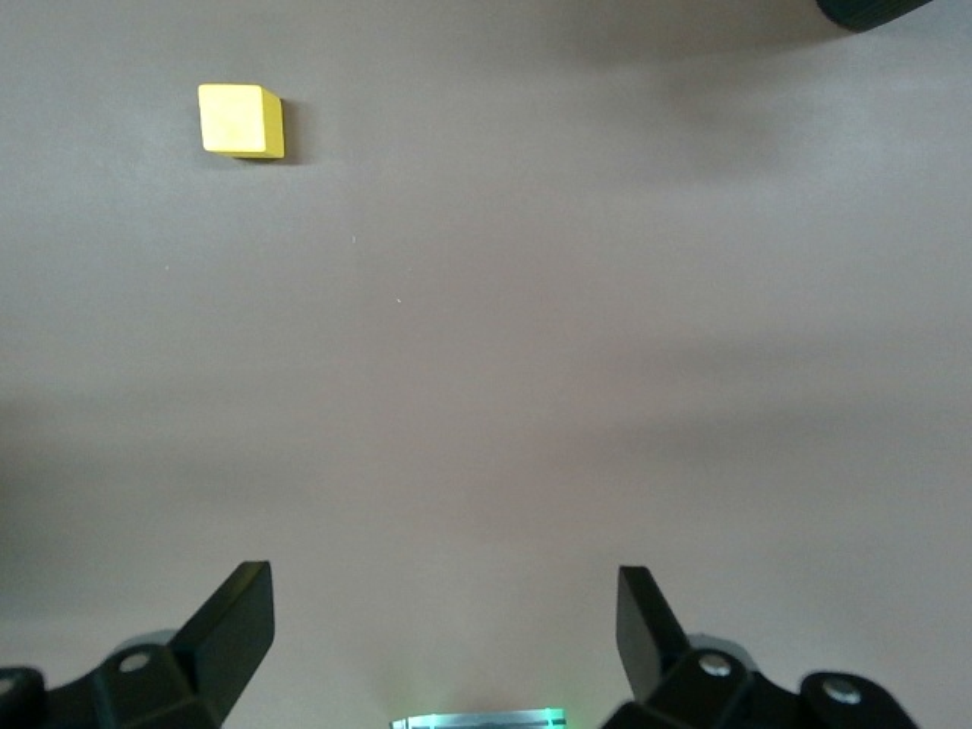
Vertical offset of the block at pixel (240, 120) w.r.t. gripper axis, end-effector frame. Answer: Shift 8.5 in up to line up.
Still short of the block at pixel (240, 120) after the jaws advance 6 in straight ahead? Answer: yes
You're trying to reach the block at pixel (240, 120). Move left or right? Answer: Left, I think.
